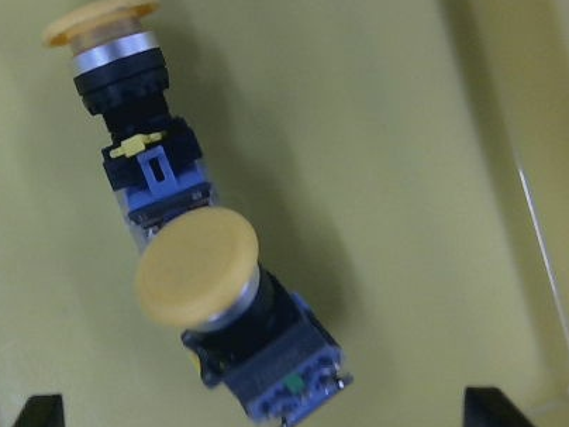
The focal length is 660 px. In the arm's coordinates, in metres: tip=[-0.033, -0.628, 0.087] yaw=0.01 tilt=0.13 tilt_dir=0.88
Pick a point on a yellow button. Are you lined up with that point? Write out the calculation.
Yellow button: pixel (197, 267)
Spot straight below the gripper: (241, 361)
Error right in the image ≈ -0.014 m
Error up in the image ≈ 0.031 m
Image right, in the arm's axes = (cos(yaw), sin(yaw)) = (cos(0.01), sin(0.01)) = (1.000, 0.010)
Image up, in the arm's axes = (-sin(yaw), cos(yaw)) = (-0.010, 1.000)
Move = error right · image right + error up · image up = -0.014 · (1.000, 0.010) + 0.031 · (-0.010, 1.000) = (-0.014, 0.031) m
Target = tip + move = (-0.033, -0.628) + (-0.014, 0.031) = (-0.047, -0.597) m
Length of the move = √((-0.014)² + 0.031²) = 0.034 m
Lined up (within 0.02 m)? 0.034 ≥ 0.02, so no
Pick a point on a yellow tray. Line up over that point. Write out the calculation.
Yellow tray: pixel (375, 24)
Spot straight below the gripper: (241, 361)
Error right in the image ≈ 0.055 m
Error up in the image ≈ 0.107 m
Image right, in the arm's axes = (cos(yaw), sin(yaw)) = (cos(0.01), sin(0.01)) = (1.000, 0.010)
Image up, in the arm's axes = (-sin(yaw), cos(yaw)) = (-0.010, 1.000)
Move = error right · image right + error up · image up = 0.055 · (1.000, 0.010) + 0.107 · (-0.010, 1.000) = (0.054, 0.108) m
Target = tip + move = (-0.033, -0.628) + (0.054, 0.108) = (0.021, -0.520) m
Length of the move = √(0.054² + 0.108²) = 0.121 m
Lined up before the move (within 0.02 m)? 0.121 ≥ 0.02, so no
